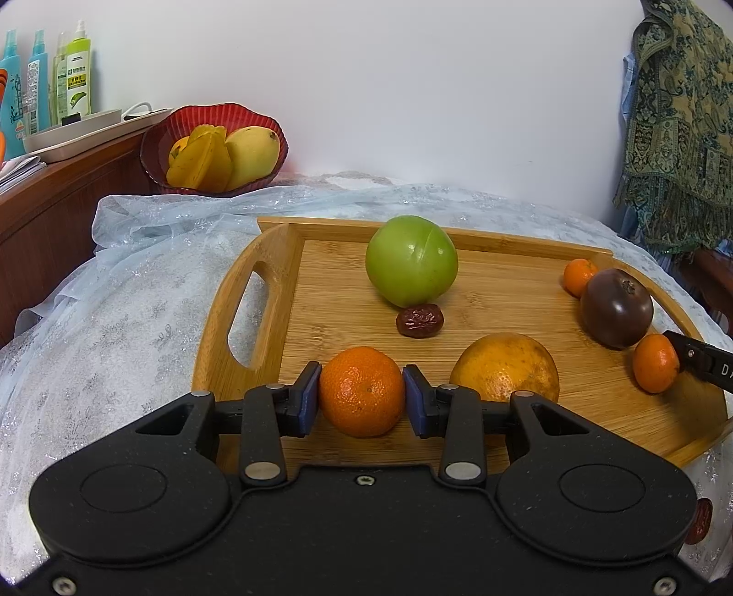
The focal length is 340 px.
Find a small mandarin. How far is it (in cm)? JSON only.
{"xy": [362, 390], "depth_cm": 14.0}
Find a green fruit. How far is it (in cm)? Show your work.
Location: (411, 260)
Edges: (380, 227), (440, 295)
Apparent size = √((440 − 380)² + (295 − 227)²) = 91 px
True size ≈ 5.7 cm
Distance = focal length × true size / apparent size = 340 × 5.7 / 91 = 21.3 cm
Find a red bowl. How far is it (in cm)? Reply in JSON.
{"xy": [156, 138], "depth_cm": 40.1}
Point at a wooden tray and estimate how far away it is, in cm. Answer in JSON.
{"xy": [220, 317], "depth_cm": 16.3}
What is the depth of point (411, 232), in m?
0.208
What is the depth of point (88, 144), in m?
0.292
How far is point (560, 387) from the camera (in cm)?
18.4
